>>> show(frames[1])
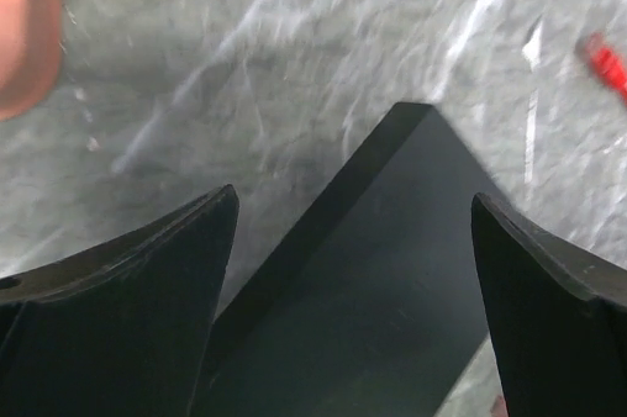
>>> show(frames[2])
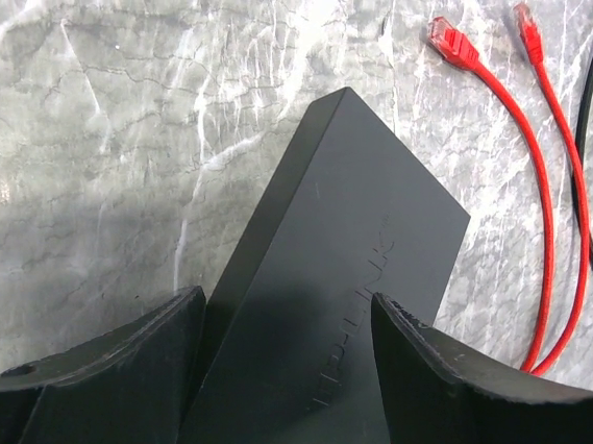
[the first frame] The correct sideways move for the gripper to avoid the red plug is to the left.
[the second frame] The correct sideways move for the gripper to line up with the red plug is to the right.
